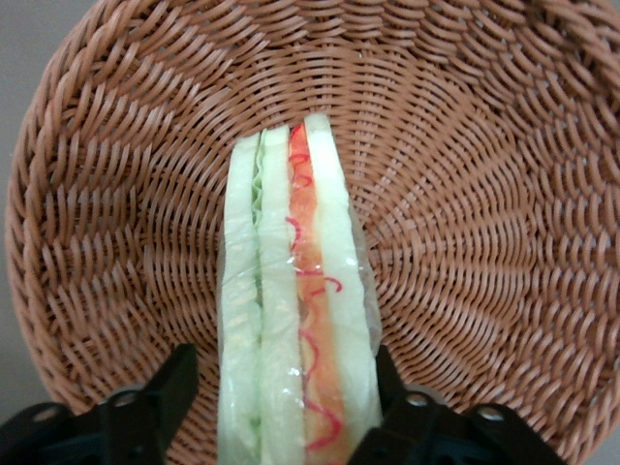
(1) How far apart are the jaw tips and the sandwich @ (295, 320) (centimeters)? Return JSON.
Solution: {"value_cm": 4.8}
